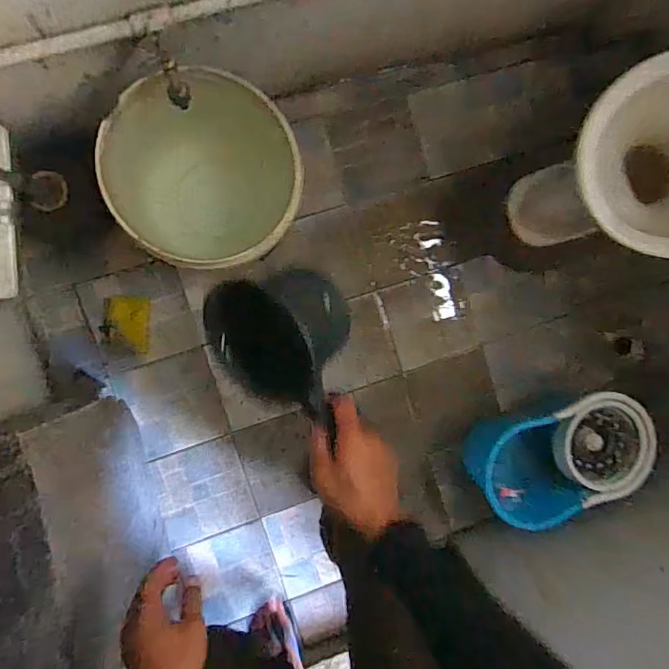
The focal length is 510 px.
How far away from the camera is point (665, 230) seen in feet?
3.219

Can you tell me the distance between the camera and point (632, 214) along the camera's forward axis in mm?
1022

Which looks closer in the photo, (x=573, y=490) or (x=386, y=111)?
(x=573, y=490)

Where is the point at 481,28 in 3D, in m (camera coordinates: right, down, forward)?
(0.329, -0.683, 1.105)

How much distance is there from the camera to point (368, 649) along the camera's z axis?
60.7cm

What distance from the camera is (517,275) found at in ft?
4.153

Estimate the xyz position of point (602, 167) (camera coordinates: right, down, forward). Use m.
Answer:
(0.571, -0.355, 1.043)

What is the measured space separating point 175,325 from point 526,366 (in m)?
0.822

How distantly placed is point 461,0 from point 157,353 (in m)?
0.991

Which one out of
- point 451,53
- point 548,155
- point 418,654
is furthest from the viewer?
point 548,155

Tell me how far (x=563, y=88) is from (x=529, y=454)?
85.8cm

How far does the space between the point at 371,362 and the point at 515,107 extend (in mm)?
716

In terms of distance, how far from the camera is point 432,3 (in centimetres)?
105.4

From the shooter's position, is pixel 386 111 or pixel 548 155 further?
pixel 548 155

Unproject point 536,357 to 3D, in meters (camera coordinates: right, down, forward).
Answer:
(0.496, 0.057, 1.220)

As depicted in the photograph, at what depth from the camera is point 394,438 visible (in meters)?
1.214

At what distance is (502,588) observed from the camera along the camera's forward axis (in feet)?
3.408

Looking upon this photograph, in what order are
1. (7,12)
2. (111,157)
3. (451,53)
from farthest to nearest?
1. (451,53)
2. (111,157)
3. (7,12)

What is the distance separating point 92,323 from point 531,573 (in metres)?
1.048

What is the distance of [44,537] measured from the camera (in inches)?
24.76

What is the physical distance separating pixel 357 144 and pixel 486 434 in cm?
74.7

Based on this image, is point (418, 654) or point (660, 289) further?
point (660, 289)

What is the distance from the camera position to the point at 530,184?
108.7 cm
